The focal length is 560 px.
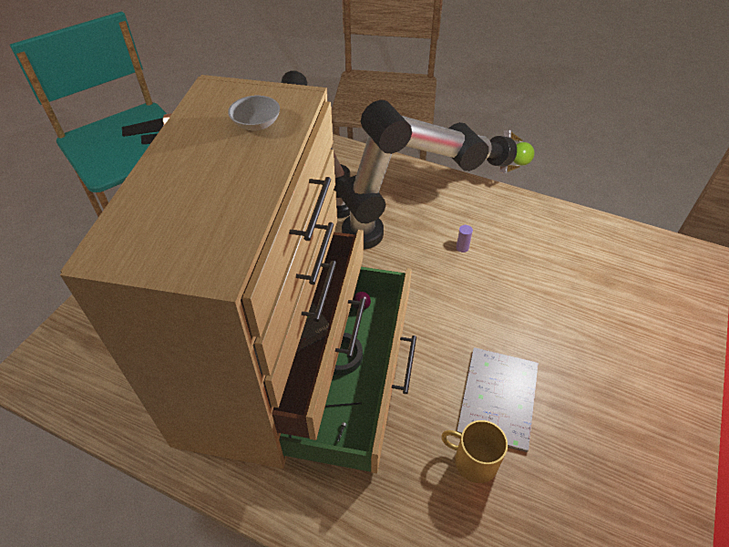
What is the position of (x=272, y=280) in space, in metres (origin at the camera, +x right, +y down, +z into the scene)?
(-0.132, 0.010, 0.816)

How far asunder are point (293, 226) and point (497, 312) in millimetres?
668

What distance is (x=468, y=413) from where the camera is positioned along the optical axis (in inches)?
46.59

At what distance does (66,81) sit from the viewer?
218.0cm

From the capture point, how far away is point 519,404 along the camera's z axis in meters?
1.197

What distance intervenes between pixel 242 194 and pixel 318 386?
14.62 inches

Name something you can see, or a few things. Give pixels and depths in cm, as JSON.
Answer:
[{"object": "cylinder", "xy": [464, 238], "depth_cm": 145.4}, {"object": "book", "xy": [500, 395], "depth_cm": 121.1}, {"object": "mug", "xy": [481, 448], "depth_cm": 114.2}, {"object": "bowl", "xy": [254, 112], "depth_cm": 96.3}]

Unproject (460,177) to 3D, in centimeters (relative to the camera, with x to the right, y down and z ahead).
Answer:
(28.9, -28.9, 169.2)

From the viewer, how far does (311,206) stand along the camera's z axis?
0.995 meters

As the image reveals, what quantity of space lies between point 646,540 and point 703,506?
0.465ft

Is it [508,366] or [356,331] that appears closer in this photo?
[356,331]

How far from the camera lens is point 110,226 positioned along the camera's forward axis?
2.602 feet

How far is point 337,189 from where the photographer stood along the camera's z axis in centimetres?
150.2

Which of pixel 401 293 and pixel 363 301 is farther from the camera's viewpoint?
pixel 401 293

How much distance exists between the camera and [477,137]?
1.407 m

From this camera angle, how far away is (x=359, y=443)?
1.136 metres

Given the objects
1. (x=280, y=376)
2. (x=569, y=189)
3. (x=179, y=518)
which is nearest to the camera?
(x=280, y=376)

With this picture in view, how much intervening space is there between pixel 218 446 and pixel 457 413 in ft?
1.620
